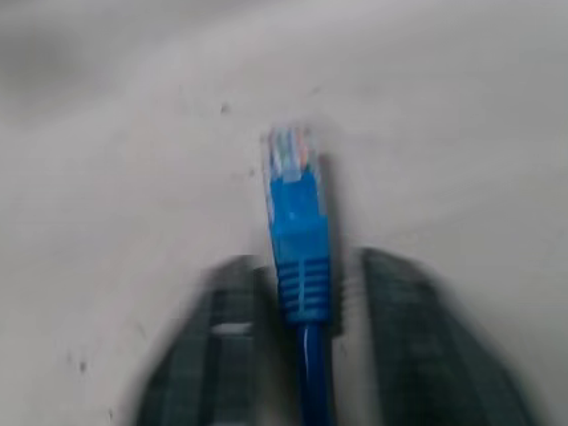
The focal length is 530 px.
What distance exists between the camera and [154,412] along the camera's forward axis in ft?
0.221

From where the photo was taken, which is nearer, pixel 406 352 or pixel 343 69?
pixel 406 352

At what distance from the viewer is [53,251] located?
0.111 meters

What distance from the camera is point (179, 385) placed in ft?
0.231

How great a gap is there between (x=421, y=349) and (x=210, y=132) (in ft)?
0.231

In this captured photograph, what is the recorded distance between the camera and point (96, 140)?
123 millimetres

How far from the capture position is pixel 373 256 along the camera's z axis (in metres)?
0.098

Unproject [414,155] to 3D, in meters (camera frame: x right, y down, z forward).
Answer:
(0.028, -0.012, 0.114)

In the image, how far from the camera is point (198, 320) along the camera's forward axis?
8.5cm

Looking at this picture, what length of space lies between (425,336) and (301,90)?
2.67 inches

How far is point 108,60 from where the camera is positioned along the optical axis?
5.21 inches

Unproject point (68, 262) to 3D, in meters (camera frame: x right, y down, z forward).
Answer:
(-0.046, 0.011, 0.110)

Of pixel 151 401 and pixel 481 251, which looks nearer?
pixel 151 401

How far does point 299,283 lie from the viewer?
9.4cm

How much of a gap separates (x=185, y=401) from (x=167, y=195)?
5.7 centimetres

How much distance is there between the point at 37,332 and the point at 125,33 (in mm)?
80
